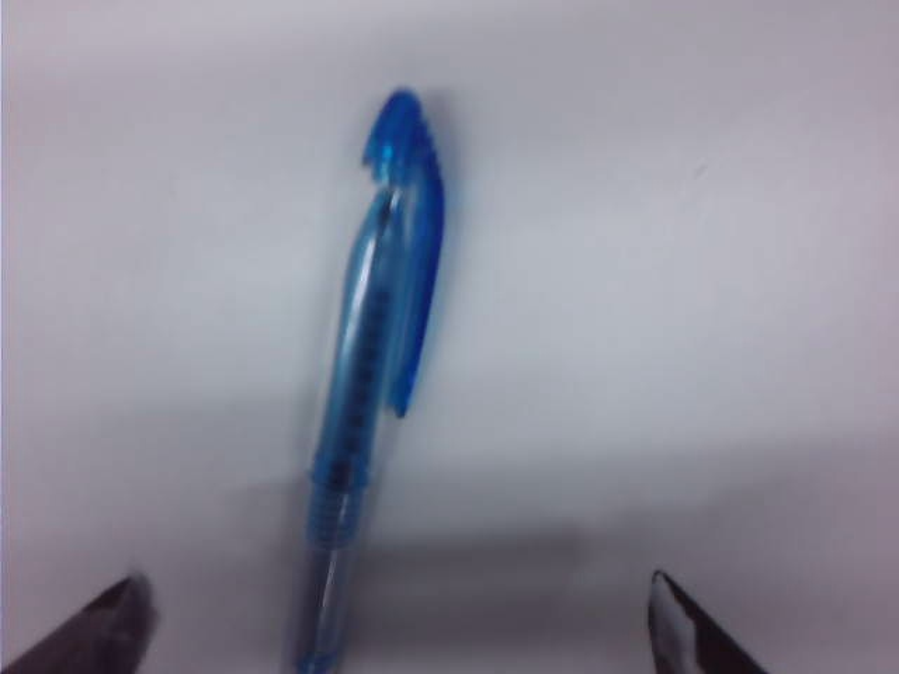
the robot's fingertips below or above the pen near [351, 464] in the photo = below
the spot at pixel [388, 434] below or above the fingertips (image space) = above
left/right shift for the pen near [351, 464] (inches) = 0.5 left
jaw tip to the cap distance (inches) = 2.2
